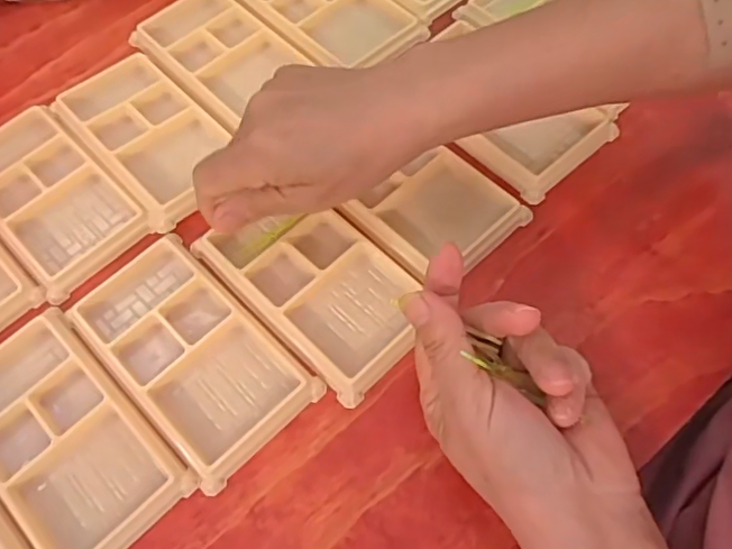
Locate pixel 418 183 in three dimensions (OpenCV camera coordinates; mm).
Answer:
(31, -56, 391)

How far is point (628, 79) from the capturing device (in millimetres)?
312

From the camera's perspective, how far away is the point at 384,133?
29.5 cm

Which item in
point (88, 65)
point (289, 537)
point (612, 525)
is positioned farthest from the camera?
point (88, 65)

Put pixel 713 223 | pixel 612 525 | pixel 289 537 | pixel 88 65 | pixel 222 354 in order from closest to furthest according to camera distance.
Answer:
pixel 612 525 < pixel 289 537 < pixel 222 354 < pixel 713 223 < pixel 88 65

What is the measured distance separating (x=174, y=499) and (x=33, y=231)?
0.624 ft

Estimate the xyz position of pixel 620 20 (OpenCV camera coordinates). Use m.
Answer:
(0.113, -0.113, 0.293)

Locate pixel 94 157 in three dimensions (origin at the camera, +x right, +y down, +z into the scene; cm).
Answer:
(-17.4, -7.4, 38.7)

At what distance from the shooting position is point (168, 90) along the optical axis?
42.3 cm

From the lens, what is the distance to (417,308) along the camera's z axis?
0.910ft

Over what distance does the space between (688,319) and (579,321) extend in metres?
0.057

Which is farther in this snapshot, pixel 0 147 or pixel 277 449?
pixel 0 147

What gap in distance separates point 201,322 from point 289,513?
119 mm

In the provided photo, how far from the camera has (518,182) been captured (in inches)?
15.23

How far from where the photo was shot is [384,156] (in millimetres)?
299

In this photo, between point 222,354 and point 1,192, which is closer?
point 222,354

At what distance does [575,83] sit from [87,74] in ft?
1.072

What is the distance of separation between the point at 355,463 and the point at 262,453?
0.048 metres

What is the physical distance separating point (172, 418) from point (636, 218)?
0.947ft

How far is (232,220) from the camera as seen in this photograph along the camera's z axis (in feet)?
1.050

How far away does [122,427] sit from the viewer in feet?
1.024

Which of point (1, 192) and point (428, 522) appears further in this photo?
point (1, 192)

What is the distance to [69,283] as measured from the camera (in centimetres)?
35.3
